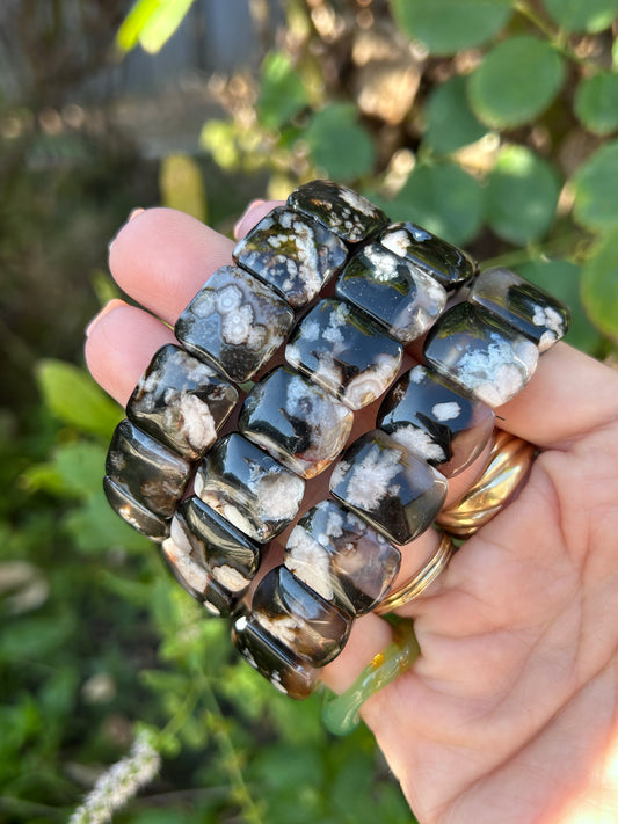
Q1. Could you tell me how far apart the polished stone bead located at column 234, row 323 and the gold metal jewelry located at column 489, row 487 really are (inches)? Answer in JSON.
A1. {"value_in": 2}

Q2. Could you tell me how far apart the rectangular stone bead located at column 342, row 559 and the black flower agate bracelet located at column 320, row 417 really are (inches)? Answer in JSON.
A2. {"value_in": 1}

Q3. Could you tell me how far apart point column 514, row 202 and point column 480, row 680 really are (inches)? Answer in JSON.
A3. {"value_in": 4}

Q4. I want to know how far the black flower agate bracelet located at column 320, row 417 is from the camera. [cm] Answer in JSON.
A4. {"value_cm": 16}

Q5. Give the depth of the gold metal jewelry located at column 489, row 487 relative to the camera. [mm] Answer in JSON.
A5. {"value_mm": 178}

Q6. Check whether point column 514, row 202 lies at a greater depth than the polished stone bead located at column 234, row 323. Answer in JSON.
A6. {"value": true}

